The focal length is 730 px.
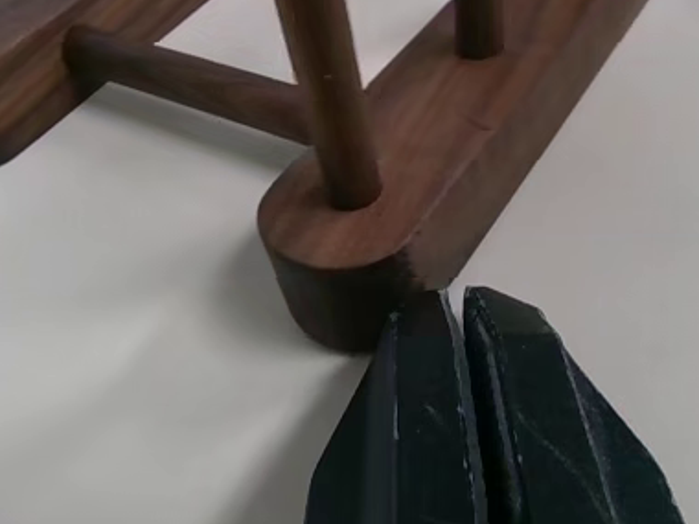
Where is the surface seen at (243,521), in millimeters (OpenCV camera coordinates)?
(-14, 34, 95)

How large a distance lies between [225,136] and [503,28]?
6.1 cm

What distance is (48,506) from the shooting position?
0.10m

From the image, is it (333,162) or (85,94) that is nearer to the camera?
(333,162)

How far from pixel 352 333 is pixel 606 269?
0.04 metres

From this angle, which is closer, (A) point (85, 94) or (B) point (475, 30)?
(B) point (475, 30)

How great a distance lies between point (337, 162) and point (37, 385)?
0.06 metres

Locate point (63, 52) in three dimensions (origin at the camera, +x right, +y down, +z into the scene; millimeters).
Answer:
(-62, -46, 160)

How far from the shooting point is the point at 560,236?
119 mm

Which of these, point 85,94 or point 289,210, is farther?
point 85,94

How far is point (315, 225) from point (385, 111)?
0.083 ft

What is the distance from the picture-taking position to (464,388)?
74 mm

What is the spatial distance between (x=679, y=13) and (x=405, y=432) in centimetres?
13.2

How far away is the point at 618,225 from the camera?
0.12 metres

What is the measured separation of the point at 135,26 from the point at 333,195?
0.329ft

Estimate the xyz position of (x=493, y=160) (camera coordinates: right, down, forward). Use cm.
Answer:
(2.2, -1.5, 10.9)

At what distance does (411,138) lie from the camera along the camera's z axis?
0.351 feet

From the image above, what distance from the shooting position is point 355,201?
98 mm

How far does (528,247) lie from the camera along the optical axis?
0.12 metres

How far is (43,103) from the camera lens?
0.16m

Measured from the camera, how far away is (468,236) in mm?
112
